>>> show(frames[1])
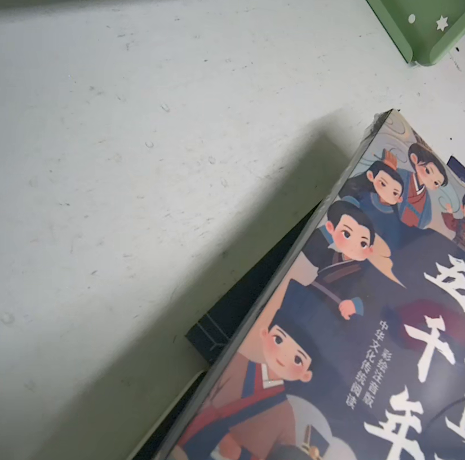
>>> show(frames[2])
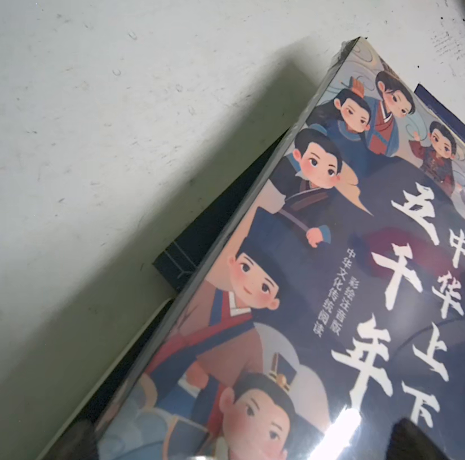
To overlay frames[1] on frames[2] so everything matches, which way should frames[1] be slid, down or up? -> up
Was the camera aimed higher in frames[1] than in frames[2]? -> yes
